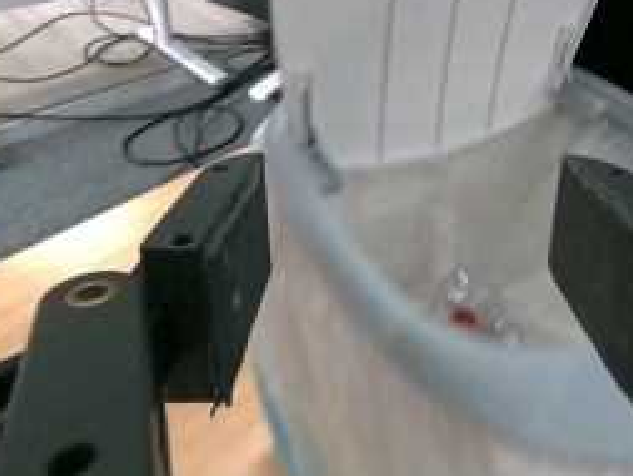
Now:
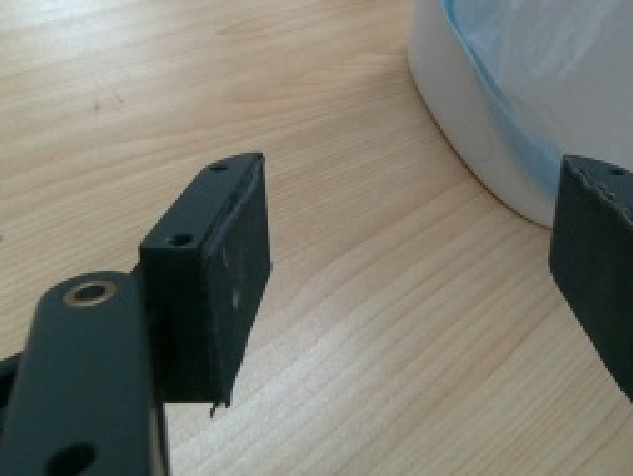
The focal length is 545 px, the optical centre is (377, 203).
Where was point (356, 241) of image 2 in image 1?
out of view
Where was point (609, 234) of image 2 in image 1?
on the gripper
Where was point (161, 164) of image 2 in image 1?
out of view
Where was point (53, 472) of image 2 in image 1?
on the gripper
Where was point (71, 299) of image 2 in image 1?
on the gripper
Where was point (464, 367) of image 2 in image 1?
out of view
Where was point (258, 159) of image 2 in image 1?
on the gripper
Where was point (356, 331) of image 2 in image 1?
out of view
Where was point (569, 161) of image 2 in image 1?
on the gripper
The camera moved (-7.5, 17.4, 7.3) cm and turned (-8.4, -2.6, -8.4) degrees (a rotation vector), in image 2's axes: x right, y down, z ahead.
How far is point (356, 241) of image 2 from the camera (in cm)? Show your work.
In image 1: out of view, so can't triangulate
Estimated depth ≈ 24.0 cm
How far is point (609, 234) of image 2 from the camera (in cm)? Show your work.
In image 1: it moves with the camera, so can't triangulate
Estimated depth ≈ 9.1 cm
